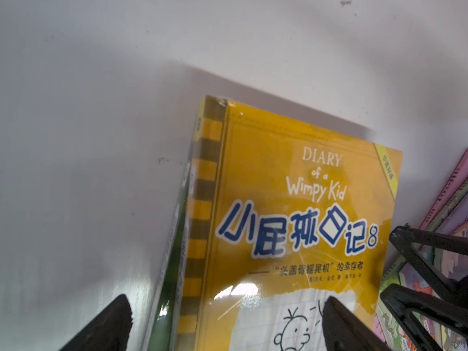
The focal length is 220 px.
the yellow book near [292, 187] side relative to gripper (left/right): right
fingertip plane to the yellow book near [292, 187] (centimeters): 4
